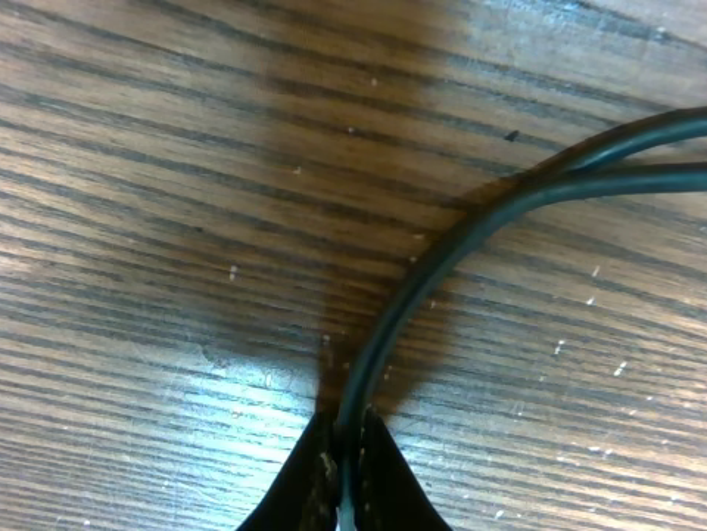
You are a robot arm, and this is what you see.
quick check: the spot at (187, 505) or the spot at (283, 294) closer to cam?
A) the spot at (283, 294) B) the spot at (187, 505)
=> A) the spot at (283, 294)
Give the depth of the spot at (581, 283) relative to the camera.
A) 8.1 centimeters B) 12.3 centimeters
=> A) 8.1 centimeters
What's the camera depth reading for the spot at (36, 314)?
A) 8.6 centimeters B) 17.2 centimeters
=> A) 8.6 centimeters
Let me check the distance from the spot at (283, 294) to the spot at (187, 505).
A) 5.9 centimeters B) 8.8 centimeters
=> A) 5.9 centimeters
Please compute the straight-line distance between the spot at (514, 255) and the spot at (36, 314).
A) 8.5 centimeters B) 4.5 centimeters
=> A) 8.5 centimeters
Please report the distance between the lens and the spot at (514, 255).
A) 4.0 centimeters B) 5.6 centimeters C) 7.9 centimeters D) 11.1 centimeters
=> C) 7.9 centimeters
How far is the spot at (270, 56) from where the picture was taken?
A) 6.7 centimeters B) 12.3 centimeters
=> A) 6.7 centimeters
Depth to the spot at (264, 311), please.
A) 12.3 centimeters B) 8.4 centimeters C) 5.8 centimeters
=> B) 8.4 centimeters
